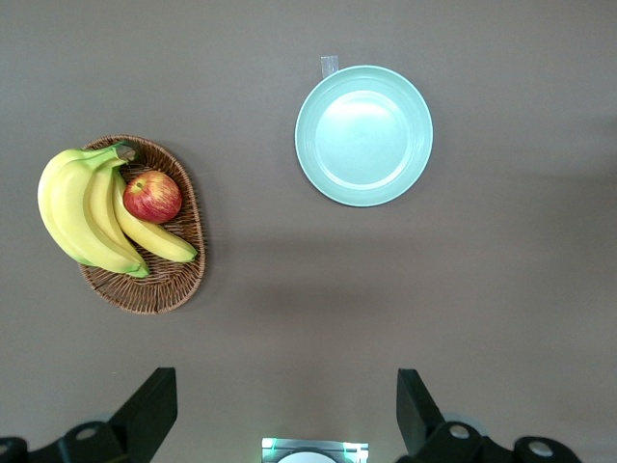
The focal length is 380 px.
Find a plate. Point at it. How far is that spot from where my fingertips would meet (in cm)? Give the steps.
Where the fingertips would meet: pixel (288, 377), depth: about 16.4 cm
Plate: pixel (364, 124), depth: about 54.8 cm
Ahead = object depth - fingertip depth = 54.8 - 16.4 = 38.4 cm
Right of the fingertips: about 8.9 cm
Down from the fingertips: about -22.5 cm
Total distance = sqrt(ahead^2 + right^2 + down^2) = sqrt(38.4^2 + 8.9^2 + (-22.5)^2) = 45.4 cm
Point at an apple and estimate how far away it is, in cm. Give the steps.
Pixel: (152, 197)
Edge pixels: (133, 178), (172, 217)
Size in the image = sqrt((172 - 133)^2 + (217 - 178)^2) = 55 px
Physical size: about 7.4 cm
Depth = focal length * physical size / size in the image = 380 * 7.4 / 55 = 51.1 cm
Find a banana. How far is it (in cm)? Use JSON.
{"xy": [148, 235], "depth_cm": 54.4}
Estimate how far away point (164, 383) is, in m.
0.137
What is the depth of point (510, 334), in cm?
62.3
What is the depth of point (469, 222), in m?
0.583
